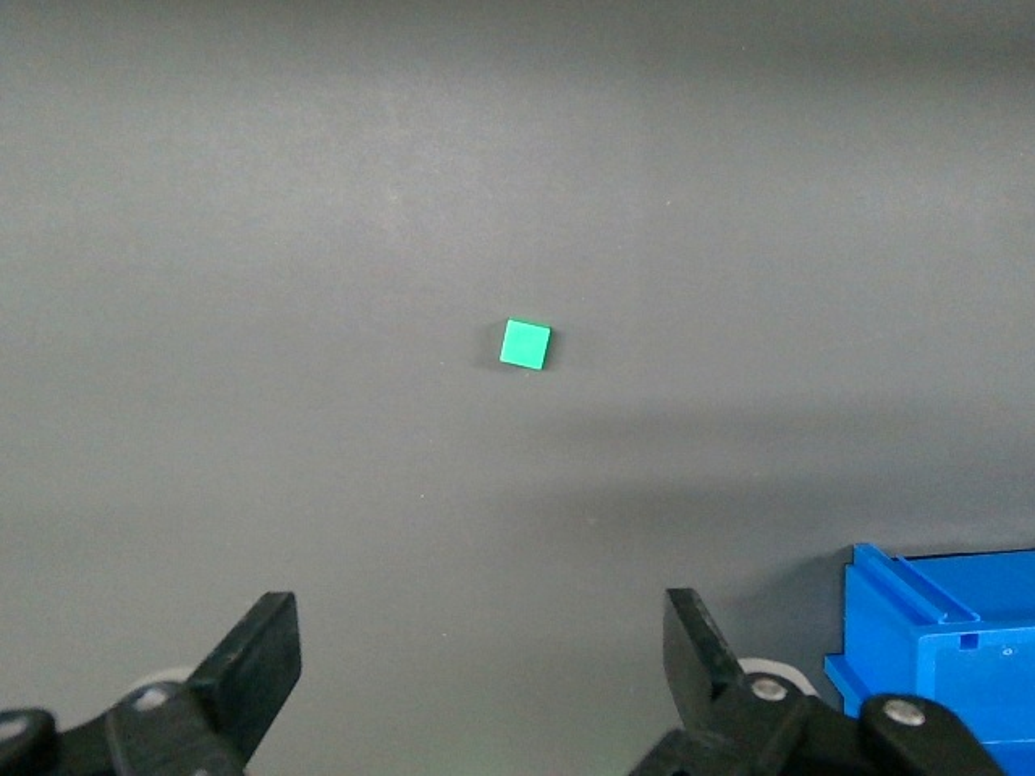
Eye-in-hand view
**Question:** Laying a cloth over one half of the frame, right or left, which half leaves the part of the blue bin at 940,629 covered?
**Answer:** right

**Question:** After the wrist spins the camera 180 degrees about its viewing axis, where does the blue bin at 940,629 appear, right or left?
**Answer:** left

